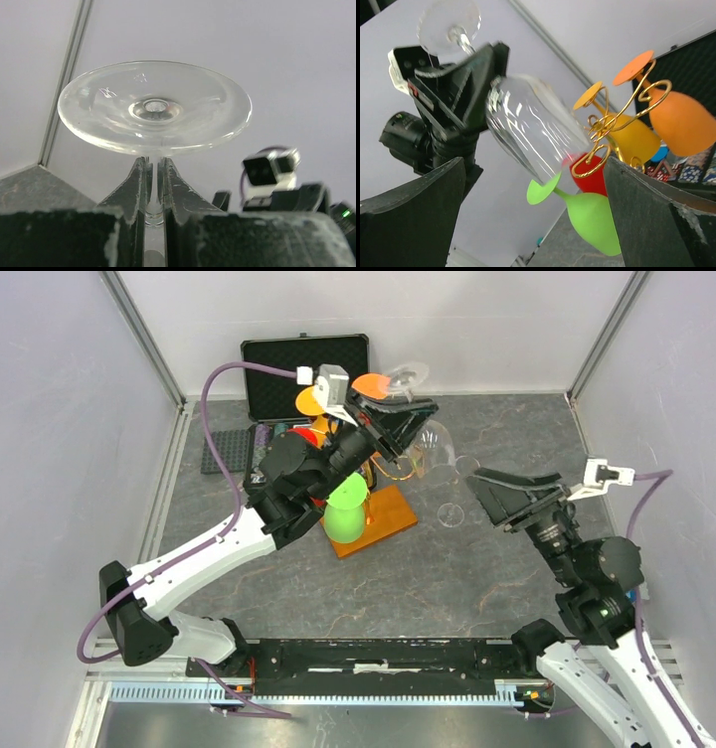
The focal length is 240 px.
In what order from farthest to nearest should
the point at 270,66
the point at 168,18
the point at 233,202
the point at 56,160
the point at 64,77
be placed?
the point at 56,160 → the point at 64,77 → the point at 233,202 → the point at 168,18 → the point at 270,66

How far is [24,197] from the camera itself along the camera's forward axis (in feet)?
2.22

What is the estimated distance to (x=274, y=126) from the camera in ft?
2.07

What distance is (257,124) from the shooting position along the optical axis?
25.26 inches

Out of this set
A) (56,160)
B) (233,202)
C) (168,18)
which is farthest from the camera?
(56,160)

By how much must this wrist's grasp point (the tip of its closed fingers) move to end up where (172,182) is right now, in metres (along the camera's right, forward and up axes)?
(0.010, -0.047, -0.001)

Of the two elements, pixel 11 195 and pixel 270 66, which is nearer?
pixel 270 66

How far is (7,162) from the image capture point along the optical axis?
722 millimetres

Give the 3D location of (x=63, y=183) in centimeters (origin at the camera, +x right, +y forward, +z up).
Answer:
(-39.8, 80.5, -17.5)

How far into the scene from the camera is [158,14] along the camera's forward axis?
656 millimetres

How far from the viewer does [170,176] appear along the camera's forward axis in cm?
11.0

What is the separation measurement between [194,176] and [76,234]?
2.307 ft

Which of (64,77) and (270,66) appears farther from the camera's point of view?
(64,77)

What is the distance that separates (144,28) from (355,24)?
49.9 cm

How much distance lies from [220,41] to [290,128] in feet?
0.93

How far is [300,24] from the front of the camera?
22.40 inches

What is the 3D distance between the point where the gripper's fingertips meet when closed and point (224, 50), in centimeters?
54.8

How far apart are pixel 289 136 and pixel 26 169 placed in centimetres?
82.4

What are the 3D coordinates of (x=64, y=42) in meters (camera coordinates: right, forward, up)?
(-0.351, 0.719, 0.282)

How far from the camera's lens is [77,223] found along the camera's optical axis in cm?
3.1

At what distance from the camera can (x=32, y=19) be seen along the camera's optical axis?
58.9cm

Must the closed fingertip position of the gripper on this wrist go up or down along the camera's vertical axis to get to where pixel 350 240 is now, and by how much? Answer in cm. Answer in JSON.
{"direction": "down", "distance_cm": 10.1}

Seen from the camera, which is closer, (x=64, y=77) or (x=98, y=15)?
(x=98, y=15)

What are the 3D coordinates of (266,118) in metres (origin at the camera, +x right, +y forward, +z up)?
(0.224, 0.632, 0.039)

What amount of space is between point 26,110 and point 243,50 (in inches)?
25.57

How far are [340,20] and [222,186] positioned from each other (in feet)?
1.59

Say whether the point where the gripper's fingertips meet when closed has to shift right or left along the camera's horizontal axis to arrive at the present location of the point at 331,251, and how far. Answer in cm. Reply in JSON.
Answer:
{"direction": "right", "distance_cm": 3.2}
